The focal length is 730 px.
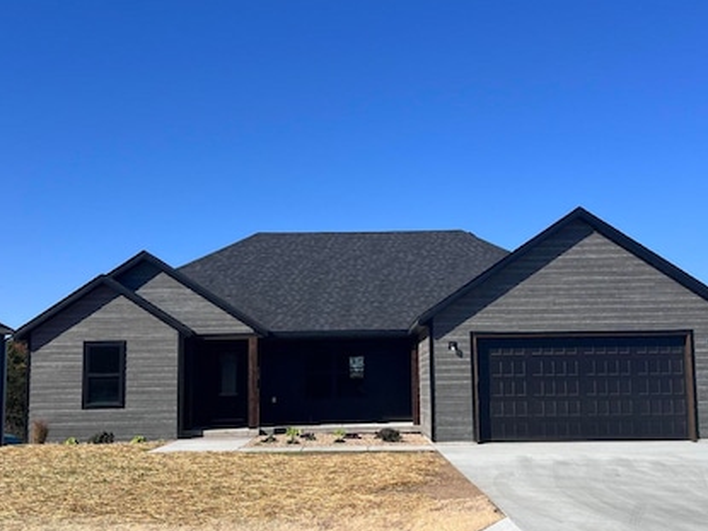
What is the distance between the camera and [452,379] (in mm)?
19503

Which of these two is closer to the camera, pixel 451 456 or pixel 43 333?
pixel 451 456

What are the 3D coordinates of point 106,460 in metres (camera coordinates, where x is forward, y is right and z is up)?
(15.36, -5.25, -4.14)

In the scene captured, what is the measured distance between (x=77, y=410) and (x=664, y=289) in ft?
55.5

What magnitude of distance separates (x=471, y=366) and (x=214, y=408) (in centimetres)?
910

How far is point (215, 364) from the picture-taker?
23.9m

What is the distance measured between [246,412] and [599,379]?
36.6ft

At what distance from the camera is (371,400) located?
2427 cm

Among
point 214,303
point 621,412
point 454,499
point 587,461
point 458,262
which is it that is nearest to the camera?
point 454,499

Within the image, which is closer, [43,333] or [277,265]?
[43,333]

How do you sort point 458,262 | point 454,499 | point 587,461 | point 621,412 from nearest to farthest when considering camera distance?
1. point 454,499
2. point 587,461
3. point 621,412
4. point 458,262

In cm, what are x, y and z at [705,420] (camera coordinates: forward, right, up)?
(1892, 932, -412)

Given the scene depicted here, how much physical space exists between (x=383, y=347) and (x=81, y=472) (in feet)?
41.8

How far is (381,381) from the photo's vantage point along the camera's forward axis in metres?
24.4

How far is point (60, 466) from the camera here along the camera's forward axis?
14068 millimetres

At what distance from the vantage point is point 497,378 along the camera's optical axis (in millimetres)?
19512

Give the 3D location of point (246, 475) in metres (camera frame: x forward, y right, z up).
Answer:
(13.21, -1.97, -3.86)

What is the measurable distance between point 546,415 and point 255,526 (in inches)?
479

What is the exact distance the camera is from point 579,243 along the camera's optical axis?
19971 mm

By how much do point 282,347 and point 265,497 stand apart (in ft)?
45.1

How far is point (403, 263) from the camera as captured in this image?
2751 centimetres

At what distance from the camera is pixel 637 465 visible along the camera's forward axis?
1475 cm

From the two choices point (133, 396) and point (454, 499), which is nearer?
point (454, 499)
